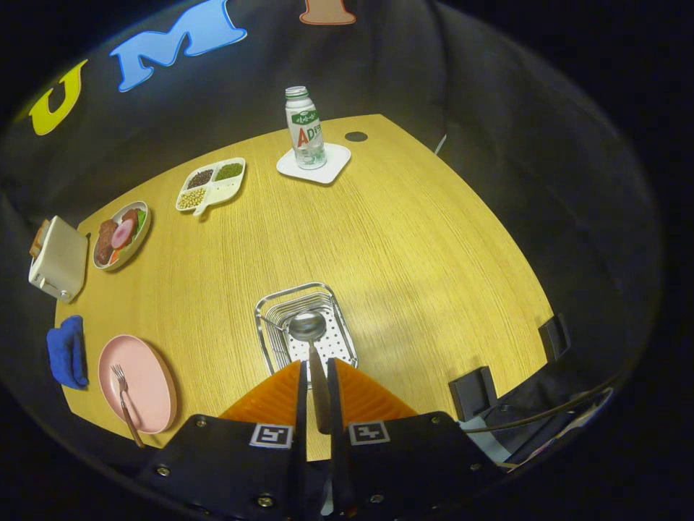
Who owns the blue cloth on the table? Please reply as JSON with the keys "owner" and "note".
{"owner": null, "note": "The photo doesn't show who owns the blue cloth."}
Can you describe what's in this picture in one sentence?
A gripper reaches over a wooden table set with a bottle, a divided dish of food, a bowl of food, a toaster, a blue cloth, a pink plate with a fork, and a metal basket with a ladle-like utensil, with colourful letters on the dark backdrop.
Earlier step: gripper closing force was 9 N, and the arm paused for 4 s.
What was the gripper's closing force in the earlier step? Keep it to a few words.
It was 9 N.
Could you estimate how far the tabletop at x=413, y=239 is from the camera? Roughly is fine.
~14 inches
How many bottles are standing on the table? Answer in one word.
One
